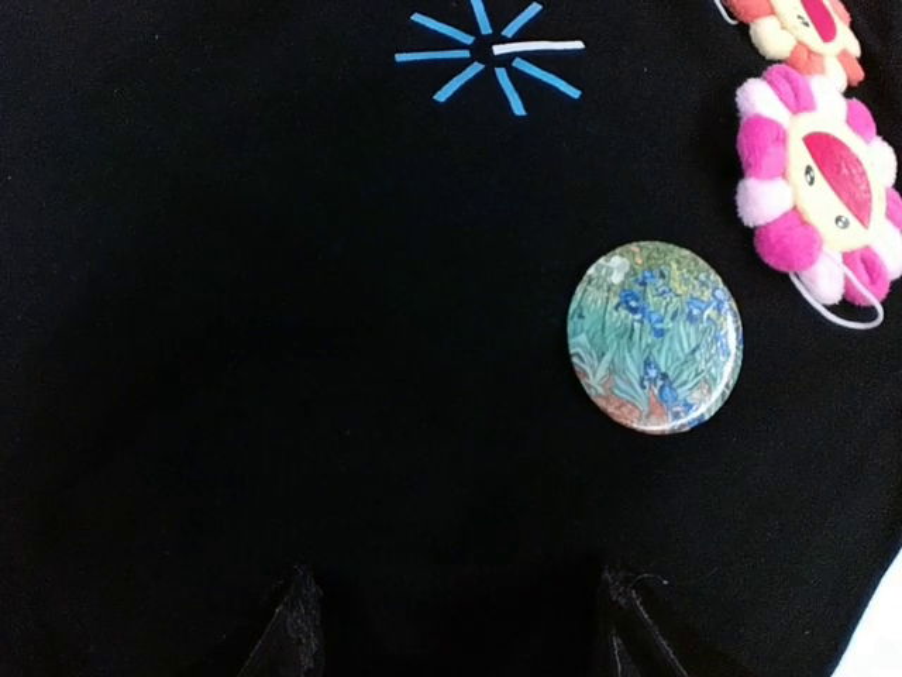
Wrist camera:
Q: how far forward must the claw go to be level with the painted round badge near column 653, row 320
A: Approx. 3.2 centimetres
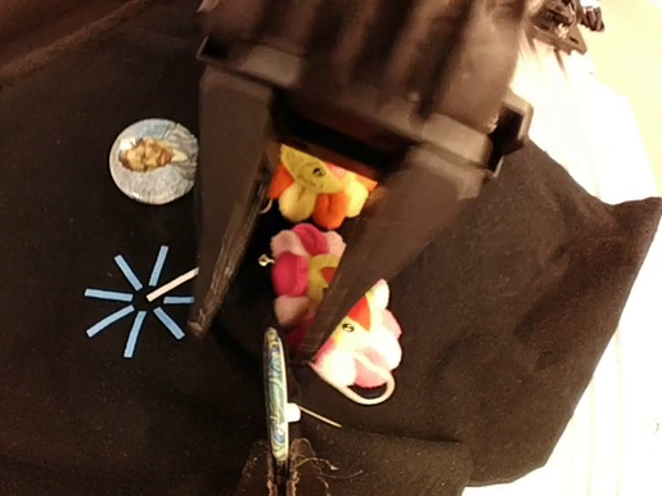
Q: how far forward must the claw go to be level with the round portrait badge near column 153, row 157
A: Approx. 13.1 centimetres
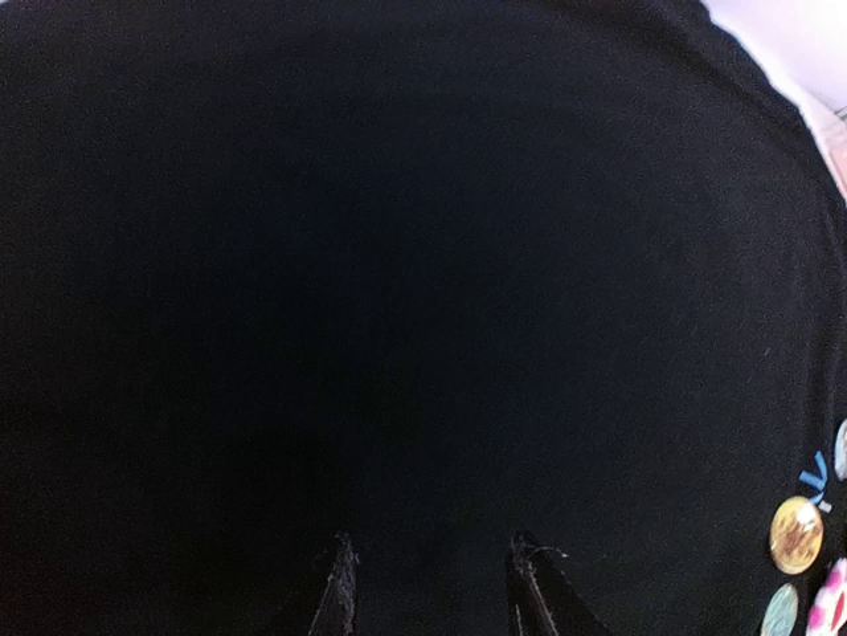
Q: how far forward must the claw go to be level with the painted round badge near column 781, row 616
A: Approx. 2.2 centimetres
